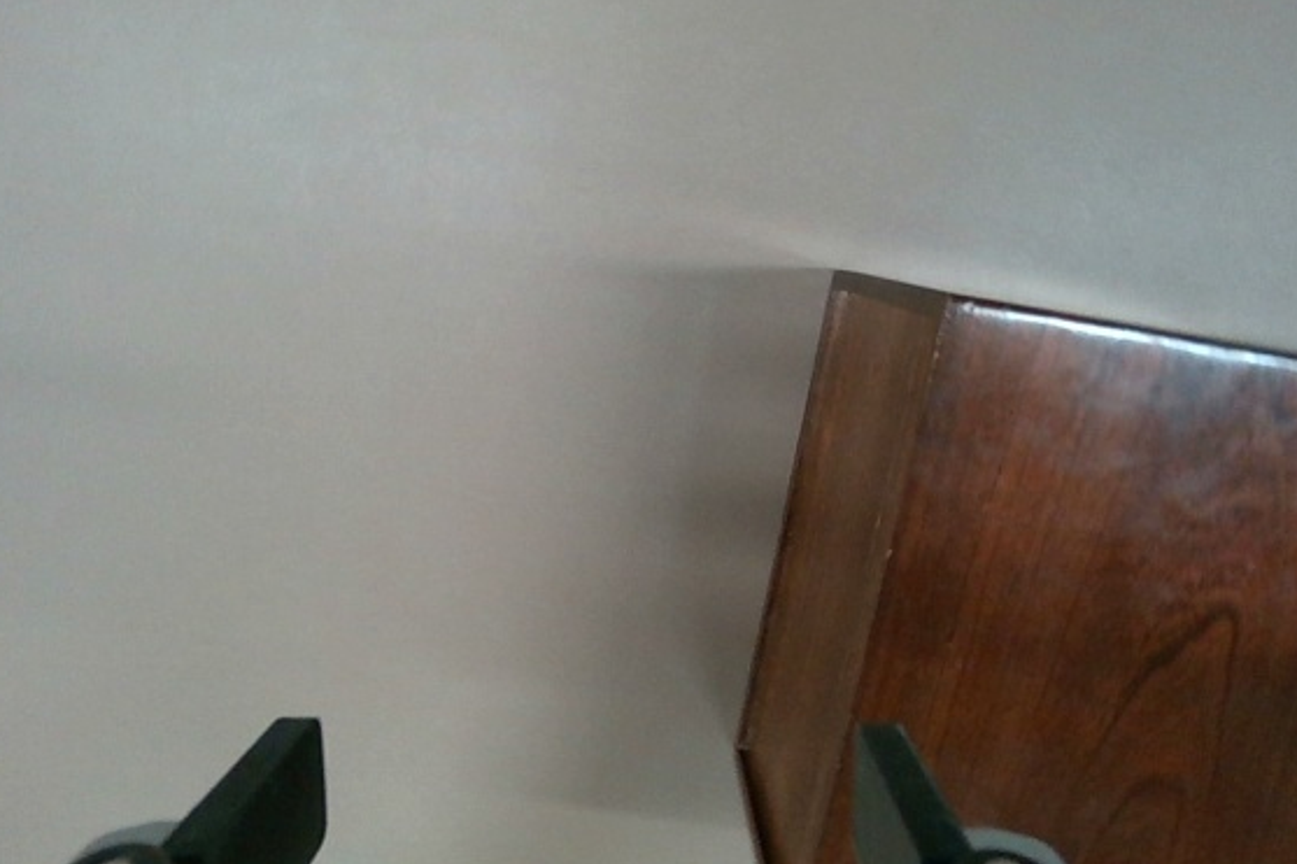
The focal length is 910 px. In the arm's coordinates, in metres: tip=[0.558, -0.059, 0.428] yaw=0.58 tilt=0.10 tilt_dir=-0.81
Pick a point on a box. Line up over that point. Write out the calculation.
Box: at (1104, 604)
Where the gripper would land: (618, 403)
Offset right in the picture ≈ 0.220 m
Offset up in the picture ≈ -0.063 m
Picture right, in the arm's axes = (cos(yaw), sin(yaw)) = (cos(0.58), sin(0.58)) = (0.836, 0.548)
Picture up, in the arm's axes = (-sin(yaw), cos(yaw)) = (-0.548, 0.836)
Move = offset right * picture right + offset up * picture up = 0.220 * (0.836, 0.548) + (-0.063) * (-0.548, 0.836) = (0.218, 0.068) m
Target = tip + move = (0.558, -0.059) + (0.218, 0.068) = (0.776, 0.009) m
Length of the move = sqrt(0.218^2 + 0.068^2) = 0.228 m
Lined up before moving (within 0.02 m)? 0.228 >= 0.02, so no
